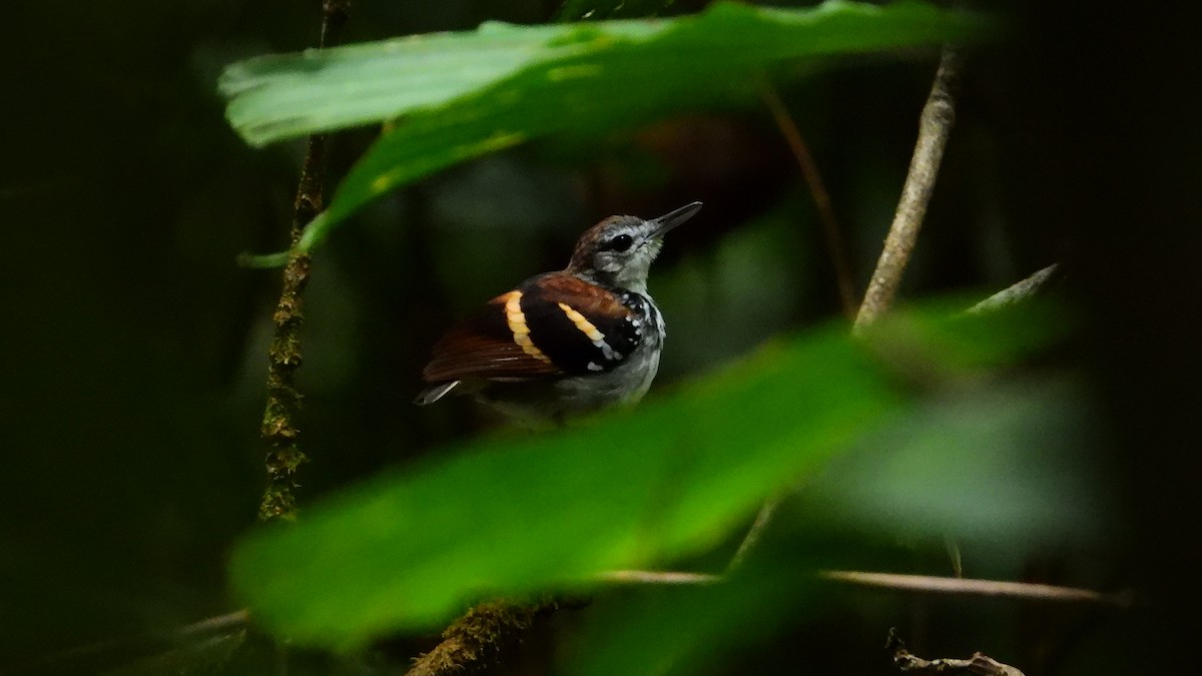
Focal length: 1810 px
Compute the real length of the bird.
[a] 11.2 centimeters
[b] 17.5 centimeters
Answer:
[a] 11.2 centimeters
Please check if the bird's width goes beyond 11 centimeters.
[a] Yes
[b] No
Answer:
[b] No
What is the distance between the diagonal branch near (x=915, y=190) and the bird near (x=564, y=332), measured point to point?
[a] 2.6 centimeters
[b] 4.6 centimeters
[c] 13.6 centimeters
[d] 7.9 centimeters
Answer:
[c] 13.6 centimeters
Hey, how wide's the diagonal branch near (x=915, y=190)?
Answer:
0.8 centimeters.
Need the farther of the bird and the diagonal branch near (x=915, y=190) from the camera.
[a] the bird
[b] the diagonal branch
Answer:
[a] the bird
